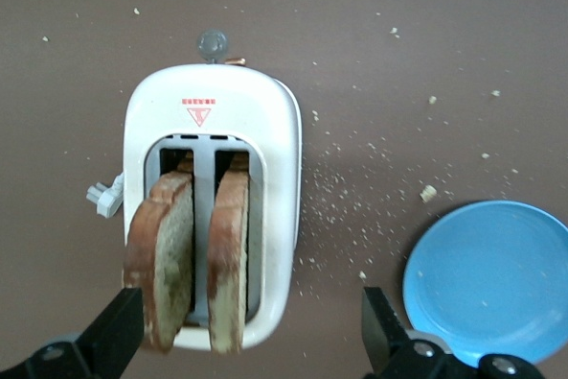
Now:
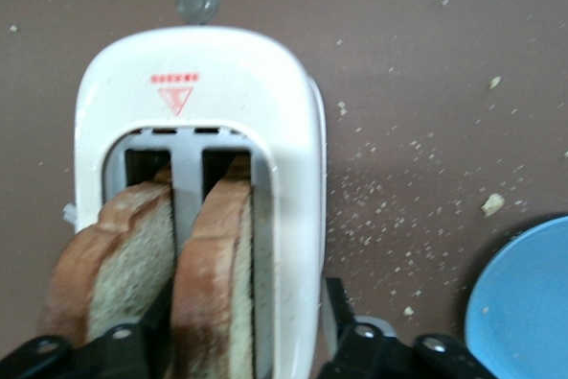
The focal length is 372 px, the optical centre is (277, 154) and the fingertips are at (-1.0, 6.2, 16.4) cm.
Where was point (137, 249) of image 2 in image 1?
[175, 216]
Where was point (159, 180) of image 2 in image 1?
[182, 170]
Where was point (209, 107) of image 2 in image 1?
[221, 122]
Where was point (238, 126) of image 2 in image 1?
[240, 135]
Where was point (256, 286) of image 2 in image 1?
[249, 244]
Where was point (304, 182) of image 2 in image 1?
[284, 174]
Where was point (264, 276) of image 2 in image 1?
[256, 237]
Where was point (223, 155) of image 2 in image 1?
[229, 154]
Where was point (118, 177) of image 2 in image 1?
[155, 168]
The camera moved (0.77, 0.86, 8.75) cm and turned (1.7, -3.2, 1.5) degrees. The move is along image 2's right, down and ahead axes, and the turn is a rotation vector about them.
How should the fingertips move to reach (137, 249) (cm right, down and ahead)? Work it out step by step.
Same point in image 1: (175, 216)
Lens distortion: small
With the camera's turn undone = (175, 216) rotated by (-1.7, 3.2, -1.5) degrees = (198, 229)
Disparity in x = 198 − 137 = 61 px
Pixels from centre = 198 − 277 = -79 px
Depth = (focal length × move right − pixels from centre × move ahead) / disparity = (372 × 0.77 − (-79) × 8.75) / 61 = (286.44 − (-691.25)) / 61 = 977.69 / 61 = 16.0 cm
Right of the camera = (x − centre x) × depth / focal length = (137 − 277) × 16.0 / 372 = -6.0 cm
Down from the camera = (y − centre y) × depth / focal length = (249 − 154) × 16.0 / 372 = 4.1 cm
From the fingertips = (right, down, depth) − fingertips = (-6.0, 4.1, 16.0) − (-1.0, 6.2, 16.4) = (-5.0, -2.1, -0.4) cm
Between the fingers? no
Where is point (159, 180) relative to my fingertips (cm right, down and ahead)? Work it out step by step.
Same point in image 1: (182, 170)
Lens distortion: small
With the camera's turn undone = (182, 170) rotated by (-1.7, 3.2, -1.5) degrees = (204, 183)
Disparity in x = 204 − 159 = 45 px
Pixels from centre = 204 − 277 = -73 px
Depth = (focal length × move right − pixels from centre × move ahead) / disparity = (372 × 0.77 − (-73) × 8.75) / 45 = (286.44 − (-638.75)) / 45 = 925.19 / 45 = 20.6 cm
Right of the camera = (x − centre x) × depth / focal length = (159 − 277) × 20.6 / 372 = -6.5 cm
Down from the camera = (y − centre y) × depth / focal length = (180 − 154) × 20.6 / 372 = 1.4 cm
From the fingertips = (right, down, depth) − fingertips = (-6.5, 1.4, 20.6) − (-1.0, 6.2, 16.4) = (-5.5, -4.8, 4.2) cm
Between the fingers? no
